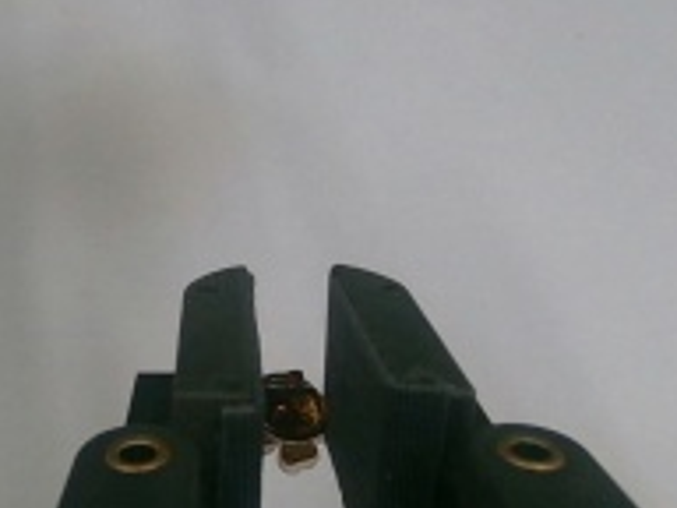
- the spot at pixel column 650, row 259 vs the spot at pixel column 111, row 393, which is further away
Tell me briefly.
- The more distant is the spot at pixel column 650, row 259.
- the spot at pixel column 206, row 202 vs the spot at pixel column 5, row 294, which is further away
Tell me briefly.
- The more distant is the spot at pixel column 206, row 202.
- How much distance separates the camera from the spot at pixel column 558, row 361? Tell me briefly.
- Estimated at 7.9 inches.
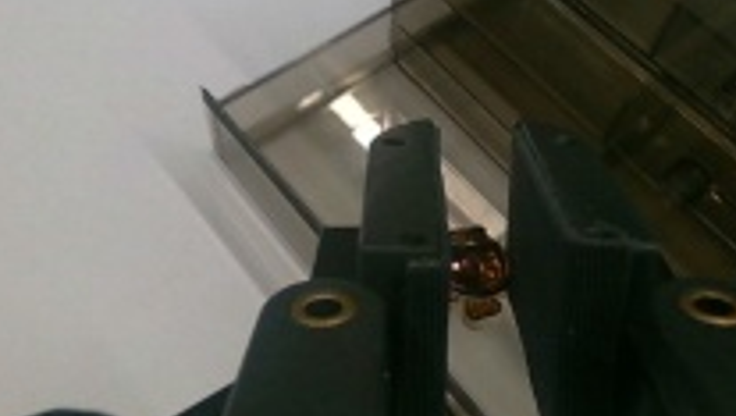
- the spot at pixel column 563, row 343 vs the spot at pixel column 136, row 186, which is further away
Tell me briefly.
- The more distant is the spot at pixel column 136, row 186.
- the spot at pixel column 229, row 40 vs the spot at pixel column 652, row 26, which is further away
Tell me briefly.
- The more distant is the spot at pixel column 229, row 40.
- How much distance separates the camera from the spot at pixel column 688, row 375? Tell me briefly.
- Estimated at 2.4 inches.
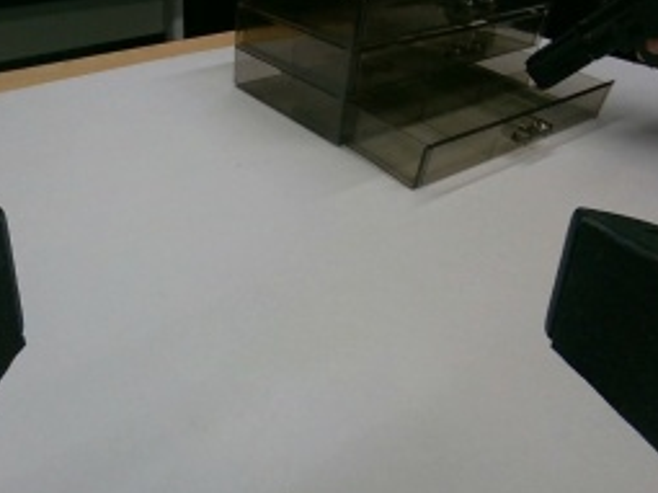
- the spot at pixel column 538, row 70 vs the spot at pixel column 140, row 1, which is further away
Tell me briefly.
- The more distant is the spot at pixel column 140, row 1.
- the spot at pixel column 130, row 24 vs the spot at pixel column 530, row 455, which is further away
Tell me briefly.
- The more distant is the spot at pixel column 130, row 24.
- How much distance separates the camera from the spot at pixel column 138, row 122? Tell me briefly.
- Estimated at 16.2 inches.
